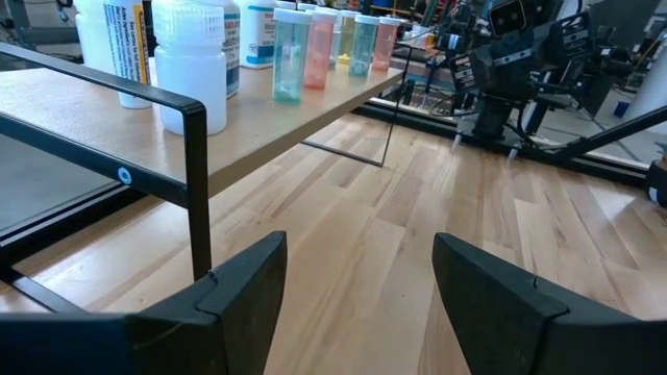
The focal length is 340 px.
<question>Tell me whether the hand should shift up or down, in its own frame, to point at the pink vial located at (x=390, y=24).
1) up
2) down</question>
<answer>1) up</answer>
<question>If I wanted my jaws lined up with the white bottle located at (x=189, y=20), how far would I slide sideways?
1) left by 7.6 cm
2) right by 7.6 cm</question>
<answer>1) left by 7.6 cm</answer>
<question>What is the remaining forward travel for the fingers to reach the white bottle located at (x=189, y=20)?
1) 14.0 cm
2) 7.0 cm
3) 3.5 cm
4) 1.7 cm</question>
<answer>2) 7.0 cm</answer>
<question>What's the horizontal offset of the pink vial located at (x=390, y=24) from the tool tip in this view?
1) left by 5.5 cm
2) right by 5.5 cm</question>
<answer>2) right by 5.5 cm</answer>
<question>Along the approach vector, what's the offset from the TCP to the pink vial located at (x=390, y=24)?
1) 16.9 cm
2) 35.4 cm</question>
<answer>2) 35.4 cm</answer>
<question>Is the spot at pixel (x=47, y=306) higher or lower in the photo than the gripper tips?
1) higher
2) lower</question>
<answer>2) lower</answer>
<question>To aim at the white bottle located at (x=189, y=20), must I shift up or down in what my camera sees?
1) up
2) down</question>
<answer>1) up</answer>
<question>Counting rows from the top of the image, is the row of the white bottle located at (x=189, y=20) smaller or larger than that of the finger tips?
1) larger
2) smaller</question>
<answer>2) smaller</answer>
